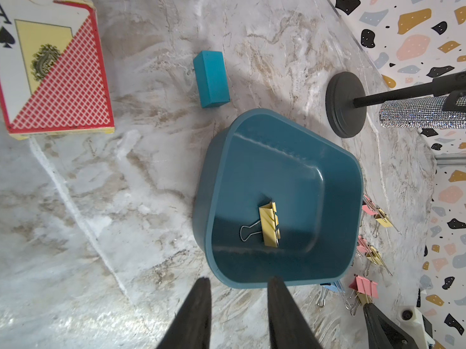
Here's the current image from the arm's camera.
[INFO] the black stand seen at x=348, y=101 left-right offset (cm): 19.4 to the right
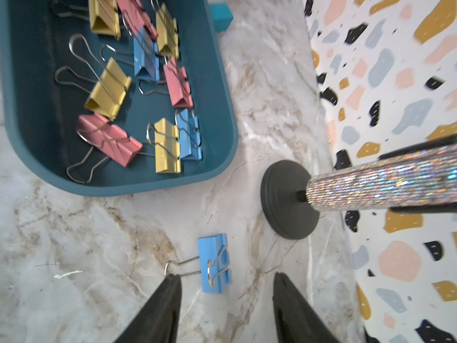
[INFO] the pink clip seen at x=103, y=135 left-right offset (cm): 11.2 to the left
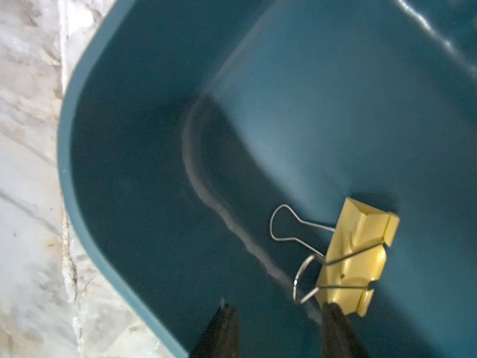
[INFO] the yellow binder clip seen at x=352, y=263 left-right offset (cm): 3.4 to the right
